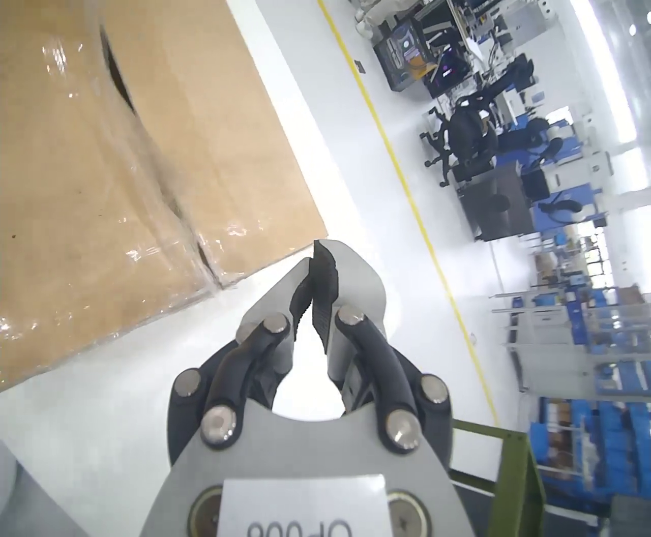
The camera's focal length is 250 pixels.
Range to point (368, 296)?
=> 9.9 cm.
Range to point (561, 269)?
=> 458.3 cm.
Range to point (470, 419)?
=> 221.7 cm.
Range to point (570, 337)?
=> 271.7 cm.
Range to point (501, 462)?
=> 53.4 cm.
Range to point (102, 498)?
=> 21.0 cm.
